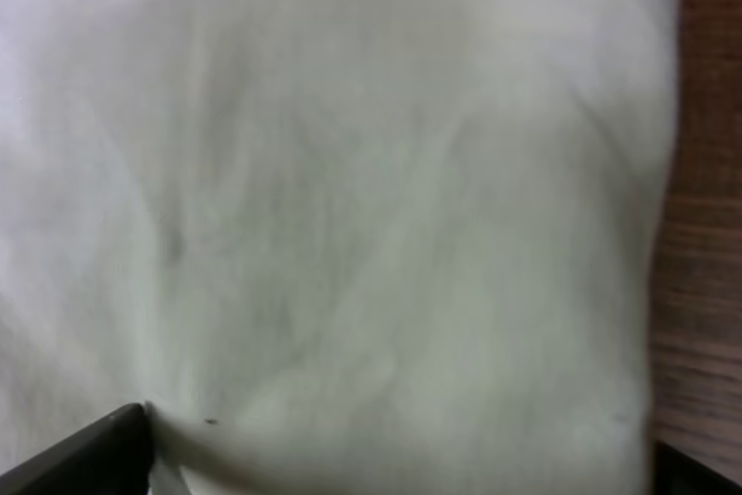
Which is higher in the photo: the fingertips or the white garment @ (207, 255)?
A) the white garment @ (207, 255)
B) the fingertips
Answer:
A) the white garment @ (207, 255)
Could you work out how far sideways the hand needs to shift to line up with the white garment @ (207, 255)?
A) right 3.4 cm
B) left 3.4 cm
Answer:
B) left 3.4 cm
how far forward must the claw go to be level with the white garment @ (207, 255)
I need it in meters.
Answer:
0.019 m
